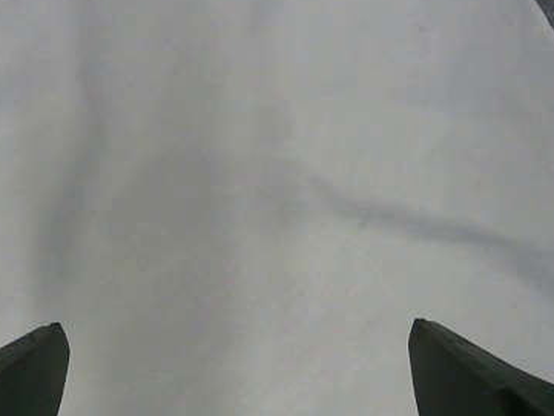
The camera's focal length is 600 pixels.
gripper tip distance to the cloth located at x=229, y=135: 24.0 centimeters
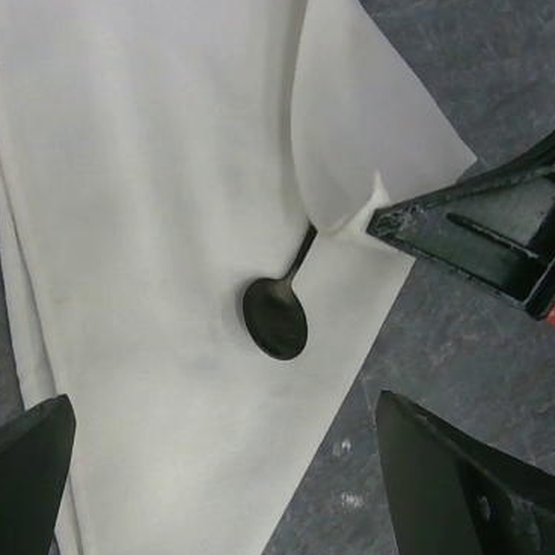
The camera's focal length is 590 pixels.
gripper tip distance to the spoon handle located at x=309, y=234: 24.8 centimeters
